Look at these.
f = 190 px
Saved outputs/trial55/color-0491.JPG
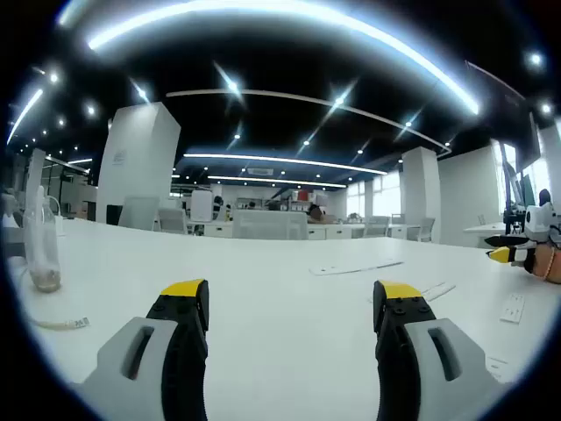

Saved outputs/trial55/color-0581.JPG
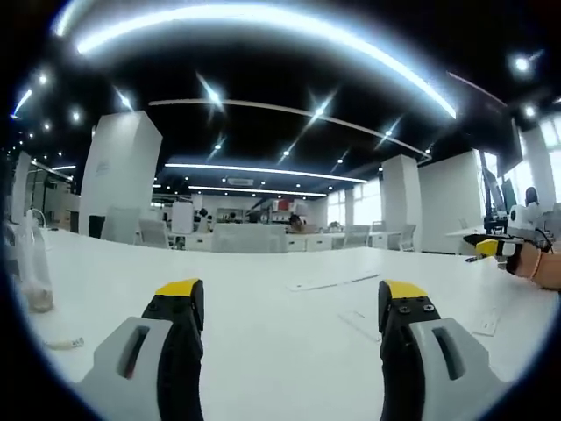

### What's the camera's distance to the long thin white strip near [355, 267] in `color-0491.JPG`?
About 463 mm.

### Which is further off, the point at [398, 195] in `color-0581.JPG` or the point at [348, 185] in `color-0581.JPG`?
The point at [348, 185] in `color-0581.JPG`.

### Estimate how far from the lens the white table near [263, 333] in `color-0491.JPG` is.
About 170 mm.

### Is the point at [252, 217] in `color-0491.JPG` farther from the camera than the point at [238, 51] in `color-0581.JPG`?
Nope.

